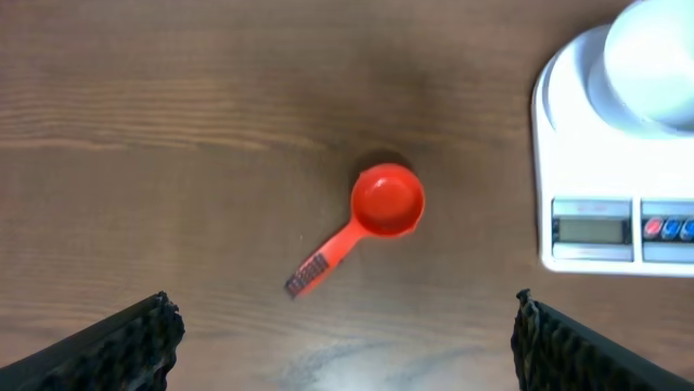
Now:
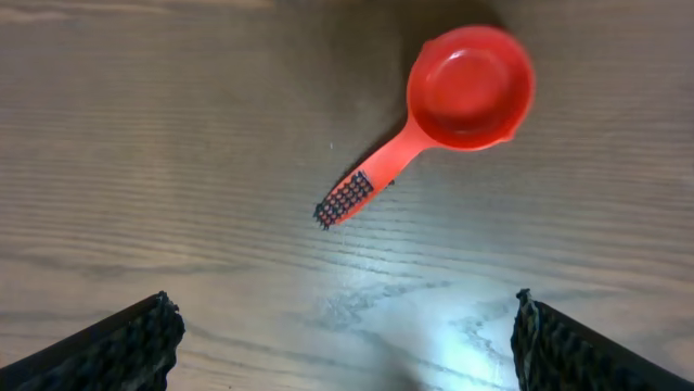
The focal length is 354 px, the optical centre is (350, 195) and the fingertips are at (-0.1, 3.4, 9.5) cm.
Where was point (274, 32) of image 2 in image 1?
[268, 164]
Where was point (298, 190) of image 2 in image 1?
[274, 269]
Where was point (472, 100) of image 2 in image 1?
[391, 208]
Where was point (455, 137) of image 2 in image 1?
[381, 230]
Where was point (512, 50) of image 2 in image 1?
[412, 179]
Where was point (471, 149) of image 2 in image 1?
[391, 236]
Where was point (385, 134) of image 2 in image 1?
[337, 229]
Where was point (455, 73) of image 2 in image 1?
[381, 192]
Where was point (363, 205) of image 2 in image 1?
[321, 279]
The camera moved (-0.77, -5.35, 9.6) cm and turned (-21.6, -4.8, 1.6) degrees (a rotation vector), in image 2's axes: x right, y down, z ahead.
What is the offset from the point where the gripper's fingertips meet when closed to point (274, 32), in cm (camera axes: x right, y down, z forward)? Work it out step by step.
In image 1: (268, 164)
Lens distortion: small, but there's too little parallax to triangulate reliably
Depth by eye ~ 22.9 cm
Right of the camera ~ -4.9 cm
Down from the camera ~ -10.7 cm
Offset = (right, down, depth) - fingertips = (-4.9, -10.7, 22.9) - (-0.1, 3.4, 9.5) = (-4.8, -14.1, 13.4) cm
If I closed now, would that point be between the fingertips? no
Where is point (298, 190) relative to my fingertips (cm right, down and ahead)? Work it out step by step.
In image 1: (274, 269)
Lens distortion: small
Without the rotation = (274, 269) rotated by (21.6, 4.8, -1.6) degrees = (306, 135)
Parallax in y = 135 - 190 = -55 px
Pixels from centre = 135 - 195 = -60 px
Depth = (focal length * move down - pixels from centre * move ahead) / parallax = (354 * (-5.35) - (-60) * 9.6) / (-55) = (-1893.9 - (-576)) / (-55) = -1317.9 / (-55) = 24.0 cm
Right of the camera = (x - centre x) * depth / focal length = (298 - 350) * 24.0 / 354 = -3.5 cm
Down from the camera = (y - centre y) * depth / focal length = (190 - 195) * 24.0 / 354 = -0.3 cm
Offset = (right, down, depth) - fingertips = (-3.5, -0.3, 24.0) - (-0.1, 3.4, 9.5) = (-3.4, -3.7, 14.5) cm
If I closed now, would that point be between the fingertips? no
